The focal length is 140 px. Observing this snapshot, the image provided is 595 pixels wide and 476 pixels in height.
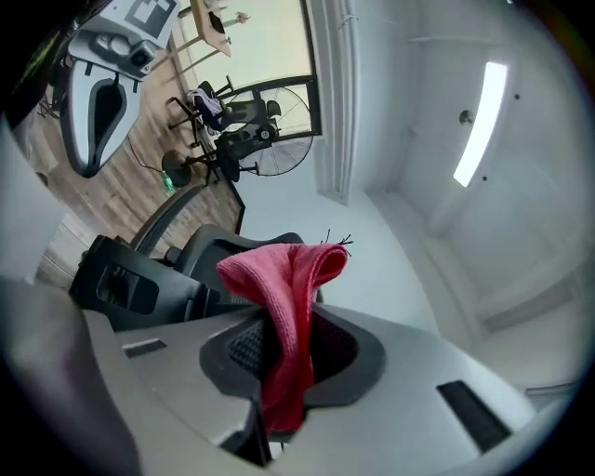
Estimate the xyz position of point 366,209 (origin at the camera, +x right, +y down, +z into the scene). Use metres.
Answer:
(1.192, -0.439, 2.290)

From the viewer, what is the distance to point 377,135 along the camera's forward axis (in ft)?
5.961

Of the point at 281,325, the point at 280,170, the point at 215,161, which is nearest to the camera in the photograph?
the point at 281,325

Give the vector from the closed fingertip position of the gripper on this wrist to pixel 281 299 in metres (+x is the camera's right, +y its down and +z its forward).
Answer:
(-0.004, -0.011, -0.021)

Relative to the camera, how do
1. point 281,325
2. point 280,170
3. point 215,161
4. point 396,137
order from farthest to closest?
1. point 396,137
2. point 215,161
3. point 280,170
4. point 281,325

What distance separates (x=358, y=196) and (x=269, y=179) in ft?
5.693

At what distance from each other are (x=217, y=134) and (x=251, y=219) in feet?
5.150

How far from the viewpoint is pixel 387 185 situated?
2566 mm

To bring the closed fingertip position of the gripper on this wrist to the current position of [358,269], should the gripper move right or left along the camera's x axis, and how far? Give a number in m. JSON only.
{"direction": "right", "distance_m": 0.744}

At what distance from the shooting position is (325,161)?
7.497ft

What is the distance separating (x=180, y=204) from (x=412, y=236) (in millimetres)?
2562

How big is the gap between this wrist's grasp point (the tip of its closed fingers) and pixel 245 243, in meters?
0.172

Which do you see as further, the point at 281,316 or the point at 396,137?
the point at 396,137

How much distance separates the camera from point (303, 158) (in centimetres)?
117.5

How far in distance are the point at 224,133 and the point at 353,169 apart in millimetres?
1817

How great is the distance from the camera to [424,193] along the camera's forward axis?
6.180 feet

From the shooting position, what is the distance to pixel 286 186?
260.0cm

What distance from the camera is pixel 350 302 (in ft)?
4.541

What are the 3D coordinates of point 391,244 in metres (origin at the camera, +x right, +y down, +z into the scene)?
(1.331, 0.149, 1.781)

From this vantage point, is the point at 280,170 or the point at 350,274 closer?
the point at 280,170

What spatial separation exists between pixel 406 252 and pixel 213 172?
309.5cm

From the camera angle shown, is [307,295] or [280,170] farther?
[280,170]

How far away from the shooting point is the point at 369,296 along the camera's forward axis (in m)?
1.394

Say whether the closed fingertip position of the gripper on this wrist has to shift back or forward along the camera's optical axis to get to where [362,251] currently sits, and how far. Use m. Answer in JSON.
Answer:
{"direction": "forward", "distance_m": 1.668}

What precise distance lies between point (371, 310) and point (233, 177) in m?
2.288

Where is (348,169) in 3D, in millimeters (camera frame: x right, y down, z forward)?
(750, -991, 1949)

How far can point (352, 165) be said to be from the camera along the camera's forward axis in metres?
1.790
